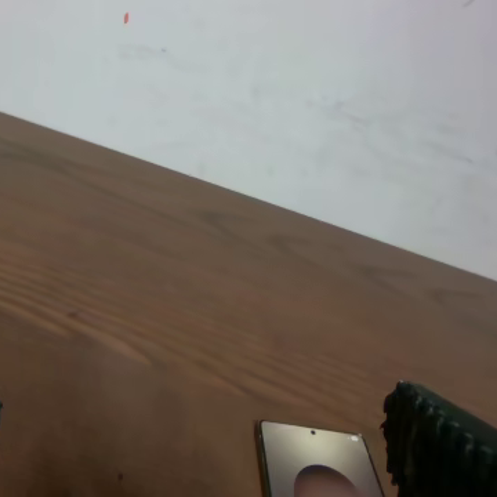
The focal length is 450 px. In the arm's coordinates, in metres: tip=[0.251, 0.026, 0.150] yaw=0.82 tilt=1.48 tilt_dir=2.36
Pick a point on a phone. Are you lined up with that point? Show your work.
Phone: at (316, 464)
Going straight down, the gripper lands: below the picture
Gap right in the picture: about 0.125 m
Gap up in the picture: about 0.102 m
Picture right, in the arm's axes = (cos(yaw), sin(yaw)) = (cos(0.82), sin(0.82)) = (0.682, 0.731)
Picture up, in the arm's axes = (-sin(yaw), cos(yaw)) = (-0.731, 0.682)
Move = gap right * picture right + gap up * picture up = 0.125 * (0.682, 0.731) + 0.102 * (-0.731, 0.682) = (0.011, 0.161) m
New position = tip + move = (0.251, 0.026) + (0.011, 0.161) = (0.262, 0.187) m
Distance to move = sqrt(0.011^2 + 0.161^2) = 0.161 m
Lined up (within 0.02 m)? 0.161 >= 0.02, so no
